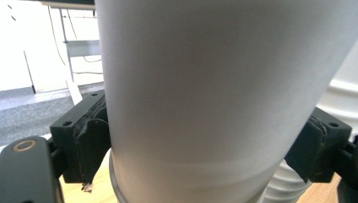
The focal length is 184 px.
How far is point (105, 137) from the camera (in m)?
0.080
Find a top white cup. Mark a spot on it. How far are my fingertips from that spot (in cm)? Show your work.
Where the fingertips would meet: pixel (186, 93), depth ~ 10.8 cm
Top white cup: pixel (202, 96), depth ~ 4.4 cm
Forward = object depth - fingertip depth = 4.4 - 10.8 = -6.4 cm
Right of the fingertips ~ 0.1 cm
Down from the fingertips ~ 0.4 cm
Distance = sqrt(forward**2 + right**2 + down**2) = sqrt((-6.4)**2 + 0.1**2 + 0.4**2) = 6.4 cm
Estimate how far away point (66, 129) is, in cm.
6.3
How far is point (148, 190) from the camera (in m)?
0.068
